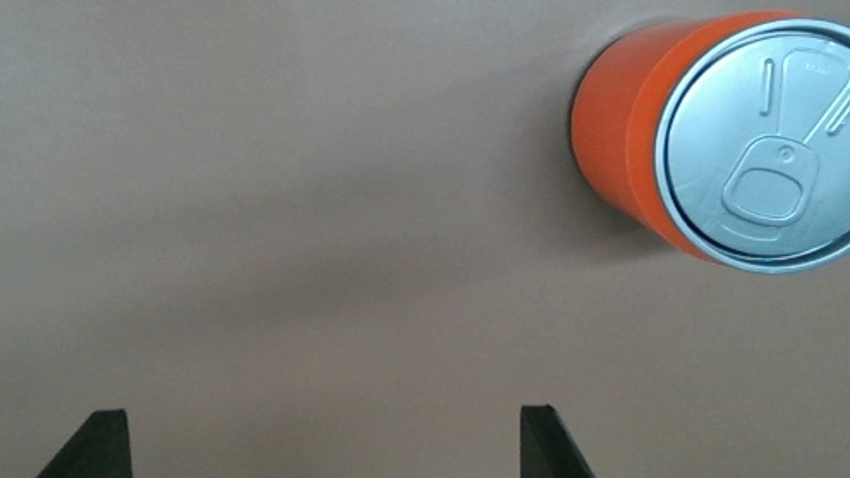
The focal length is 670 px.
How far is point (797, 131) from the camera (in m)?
0.418
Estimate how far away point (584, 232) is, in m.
0.646
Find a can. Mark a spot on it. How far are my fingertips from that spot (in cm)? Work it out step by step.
Where the fingertips would meet: pixel (326, 416), depth ≈ 16.4 cm
Can: pixel (749, 133), depth ≈ 42.1 cm
Ahead = object depth − fingertip depth = 42.1 − 16.4 = 25.7 cm
Right of the fingertips ≈ 25.3 cm
Down from the fingertips ≈ -8.6 cm
Total distance = √(ahead² + right² + down²) = √(25.7² + 25.3² + (-8.6)²) = 37.1 cm
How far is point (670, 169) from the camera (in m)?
0.433
